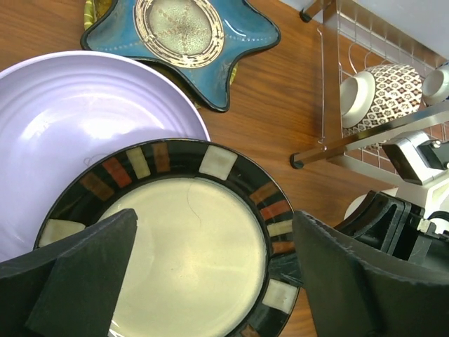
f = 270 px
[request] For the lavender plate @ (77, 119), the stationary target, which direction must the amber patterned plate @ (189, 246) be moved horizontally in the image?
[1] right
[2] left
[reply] [2]
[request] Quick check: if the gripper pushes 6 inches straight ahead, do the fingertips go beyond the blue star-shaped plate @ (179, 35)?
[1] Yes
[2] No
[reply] [2]
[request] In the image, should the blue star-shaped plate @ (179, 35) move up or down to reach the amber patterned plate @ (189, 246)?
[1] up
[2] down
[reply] [2]
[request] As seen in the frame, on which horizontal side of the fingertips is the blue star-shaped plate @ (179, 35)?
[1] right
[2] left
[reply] [2]
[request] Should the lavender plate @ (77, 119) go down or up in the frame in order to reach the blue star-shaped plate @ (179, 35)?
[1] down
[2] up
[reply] [2]
